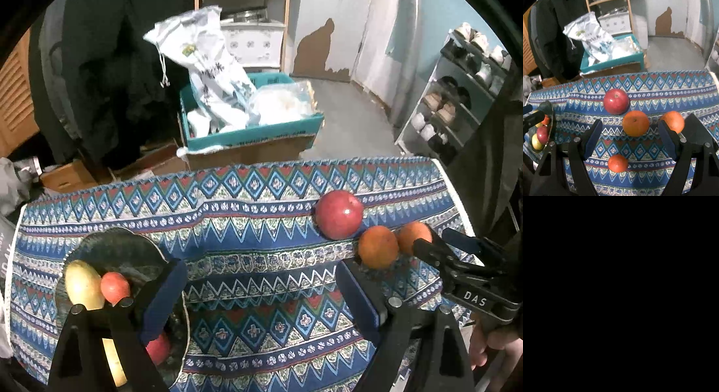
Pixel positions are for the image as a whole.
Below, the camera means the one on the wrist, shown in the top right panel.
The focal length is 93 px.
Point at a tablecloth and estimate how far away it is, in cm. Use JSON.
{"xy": [649, 93], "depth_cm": 28.7}
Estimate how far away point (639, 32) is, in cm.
85.2
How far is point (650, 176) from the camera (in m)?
0.162
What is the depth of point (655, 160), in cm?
19.0
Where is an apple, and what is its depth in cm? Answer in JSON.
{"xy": [616, 101], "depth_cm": 22.7}
